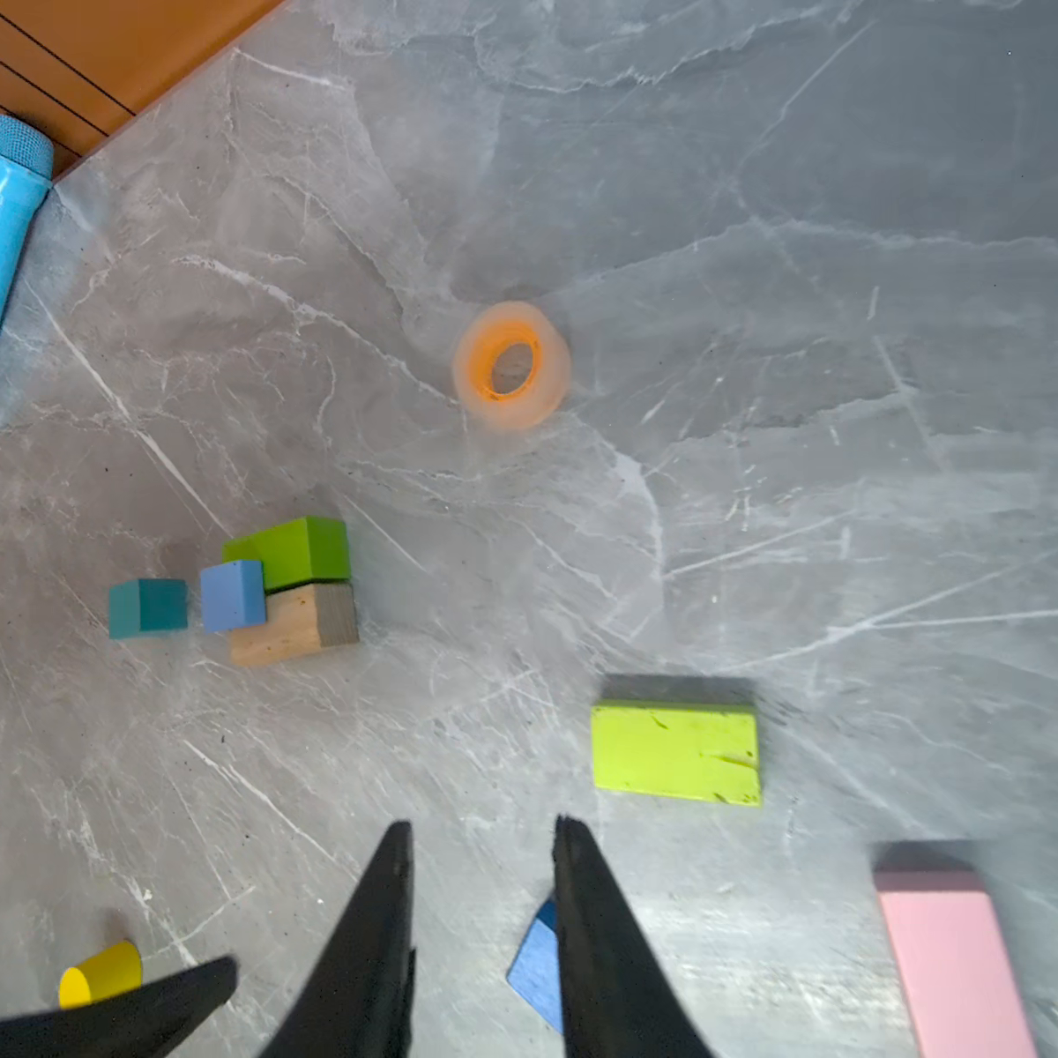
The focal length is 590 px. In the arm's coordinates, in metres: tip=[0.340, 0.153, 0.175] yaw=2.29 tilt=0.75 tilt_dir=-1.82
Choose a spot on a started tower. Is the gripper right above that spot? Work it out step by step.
Started tower: pixel (300, 571)
Spot straight below the gripper: (663, 702)
Gap right in the image ≈ -0.168 m
Gap up in the image ≈ 0.050 m
Image right, in the arm's axes = (cos(yaw), sin(yaw)) = (cos(2.29), sin(2.29)) = (-0.659, 0.752)
Image up, in the arm's axes = (-sin(yaw), cos(yaw)) = (-0.752, -0.659)
Move = gap right · image right + gap up · image up = -0.168 · (-0.659, 0.752) + 0.050 · (-0.752, -0.659) = (0.073, -0.159) m
Goal = tip + move = (0.340, 0.153) + (0.073, -0.159) = (0.413, -0.006) m
Distance to move = √(0.073² + (-0.159)²) = 0.175 m
Lined up (within 0.02 m)? 0.175 ≥ 0.02, so no
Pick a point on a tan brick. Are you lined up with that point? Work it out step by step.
Tan brick: pixel (289, 627)
Spot straight below the gripper: (663, 702)
Gap right in the image ≈ -0.173 m
Gap up in the image ≈ 0.025 m
Image right, in the arm's axes = (cos(yaw), sin(yaw)) = (cos(2.29), sin(2.29)) = (-0.659, 0.752)
Image up, in the arm's axes = (-sin(yaw), cos(yaw)) = (-0.752, -0.659)
Move = gap right · image right + gap up · image up = -0.173 · (-0.659, 0.752) + 0.025 · (-0.752, -0.659) = (0.095, -0.147) m
Goal = tip + move = (0.340, 0.153) + (0.095, -0.147) = (0.435, 0.006) m
Distance to move = √(0.095² + (-0.147)²) = 0.175 m
Lined up (within 0.02 m)? 0.175 ≥ 0.02, so no
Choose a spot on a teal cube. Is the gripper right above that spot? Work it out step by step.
Teal cube: pixel (148, 607)
Spot straight below the gripper: (663, 702)
Gap right in the image ≈ -0.289 m
Gap up in the image ≈ 0.033 m
Image right, in the arm's axes = (cos(yaw), sin(yaw)) = (cos(2.29), sin(2.29)) = (-0.659, 0.752)
Image up, in the arm's axes = (-sin(yaw), cos(yaw)) = (-0.752, -0.659)
Move = gap right · image right + gap up · image up = -0.289 · (-0.659, 0.752) + 0.033 · (-0.752, -0.659) = (0.166, -0.239) m
Goal = tip + move = (0.340, 0.153) + (0.166, -0.239) = (0.506, -0.086) m
Distance to move = √(0.166² + (-0.239)²) = 0.291 m
Lined up (within 0.02 m)? 0.291 ≥ 0.02, so no
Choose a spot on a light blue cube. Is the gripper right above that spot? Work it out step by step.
Light blue cube: pixel (232, 596)
Spot straight below the gripper: (663, 702)
Gap right in the image ≈ -0.196 m
Gap up in the image ≈ 0.039 m
Image right, in the arm's axes = (cos(yaw), sin(yaw)) = (cos(2.29), sin(2.29)) = (-0.659, 0.752)
Image up, in the arm's axes = (-sin(yaw), cos(yaw)) = (-0.752, -0.659)
Move = gap right · image right + gap up · image up = -0.196 · (-0.659, 0.752) + 0.039 · (-0.752, -0.659) = (0.100, -0.173) m
Goal = tip + move = (0.340, 0.153) + (0.100, -0.173) = (0.440, -0.020) m
Distance to move = √(0.100² + (-0.173)²) = 0.200 m
Lined up (within 0.02 m)? 0.200 ≥ 0.02, so no
